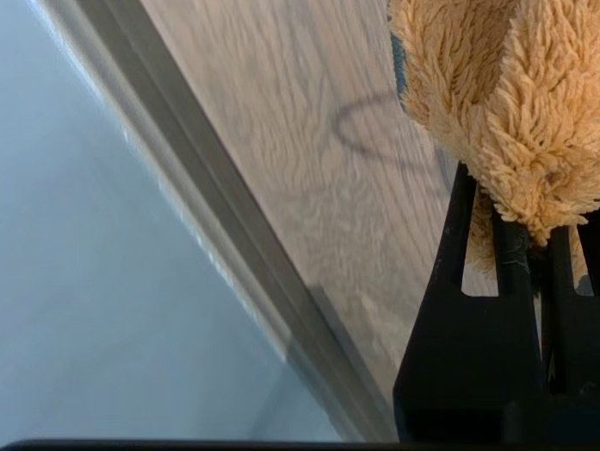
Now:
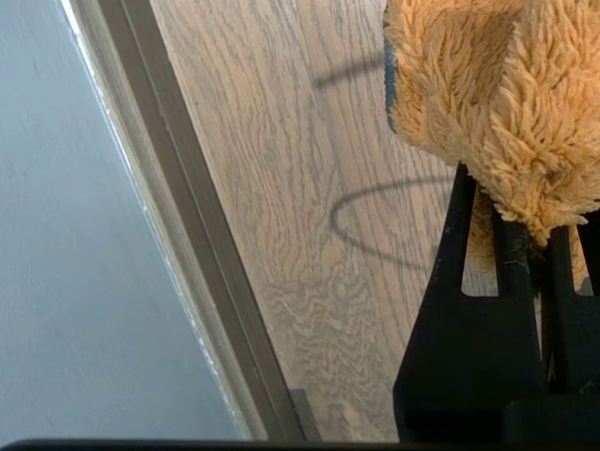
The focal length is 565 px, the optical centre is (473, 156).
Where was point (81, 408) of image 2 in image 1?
[98, 341]
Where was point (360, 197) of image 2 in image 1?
[356, 105]
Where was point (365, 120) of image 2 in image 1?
[350, 20]
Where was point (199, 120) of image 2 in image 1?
[167, 31]
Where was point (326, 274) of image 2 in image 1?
[328, 180]
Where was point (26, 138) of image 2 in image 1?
out of view
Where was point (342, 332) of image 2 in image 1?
[351, 233]
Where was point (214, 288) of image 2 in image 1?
[215, 205]
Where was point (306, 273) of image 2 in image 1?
[308, 181]
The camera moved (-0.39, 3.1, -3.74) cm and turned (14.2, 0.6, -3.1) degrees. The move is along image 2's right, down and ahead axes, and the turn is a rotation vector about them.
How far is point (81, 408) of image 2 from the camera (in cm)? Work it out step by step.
In image 1: (98, 341)
Lens distortion: small
Corrected for the turn = (98, 341) rotated by (-14.2, -0.6, 3.1) degrees = (29, 491)
Parallax in y = 491 − 408 = 83 px
Pixels from centre = 491 − 156 = 335 px
Depth = (focal length × move down − pixels from centre × move ahead) ÷ parallax = (565 × 3.1 − 335 × (-3.74)) ÷ 83 = (1751.5 − (-1252.9)) ÷ 83 = 3004.4 ÷ 83 = 36.2 cm
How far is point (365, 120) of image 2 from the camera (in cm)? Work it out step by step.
In image 1: (350, 20)
Lens distortion: small
Corrected for the turn = (350, 20) rotated by (-14.2, -0.6, 3.1) degrees = (351, 156)
Parallax in y = 156 − 120 = 36 px
Pixels from centre = 156 − 156 = 0 px
Depth = (focal length × move down − pixels from centre × move ahead) ÷ parallax = (565 × 3.1 − 0 × (-3.74)) ÷ 36 = (1751.5 − 0) ÷ 36 = 1751.5 ÷ 36 = 48.7 cm
